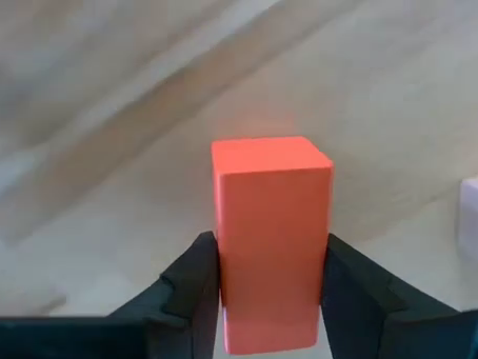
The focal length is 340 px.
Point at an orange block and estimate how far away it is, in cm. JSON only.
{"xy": [273, 172], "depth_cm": 8.3}
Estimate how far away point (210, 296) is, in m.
0.083
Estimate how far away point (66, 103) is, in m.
0.096
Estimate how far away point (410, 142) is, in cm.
11.6
